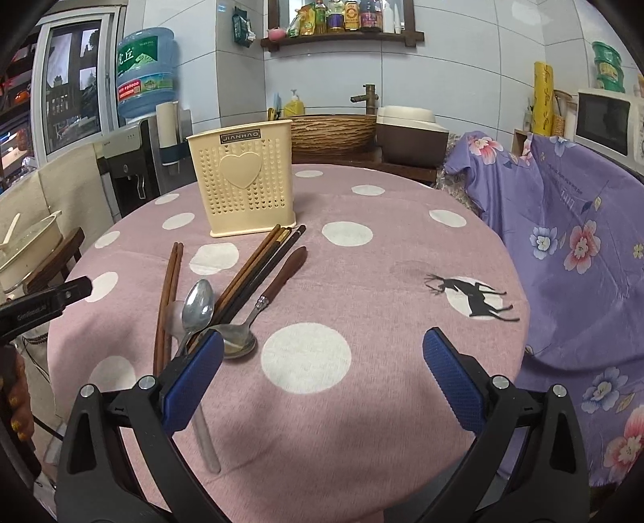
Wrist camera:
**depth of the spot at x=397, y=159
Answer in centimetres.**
68.6 centimetres

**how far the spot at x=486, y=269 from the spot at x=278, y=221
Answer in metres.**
0.293 metres

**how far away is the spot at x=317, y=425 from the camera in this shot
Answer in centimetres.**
13.5 centimetres

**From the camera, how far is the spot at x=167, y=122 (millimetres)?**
624 millimetres

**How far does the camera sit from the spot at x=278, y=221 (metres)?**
0.352 metres

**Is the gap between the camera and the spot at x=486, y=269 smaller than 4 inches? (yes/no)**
no

